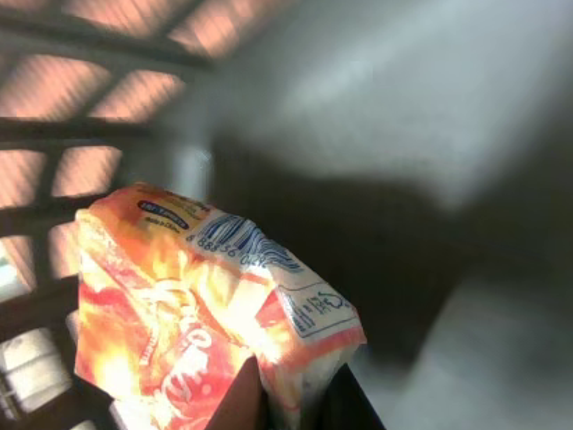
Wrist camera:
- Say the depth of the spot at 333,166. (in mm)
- I'd estimate 120 mm.
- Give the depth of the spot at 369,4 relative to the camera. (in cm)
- It's roughly 10.1 cm from the lens.
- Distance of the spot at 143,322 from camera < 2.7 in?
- No.
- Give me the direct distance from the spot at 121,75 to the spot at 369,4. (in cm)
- approx 5.7 cm
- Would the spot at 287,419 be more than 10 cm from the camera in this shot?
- No.
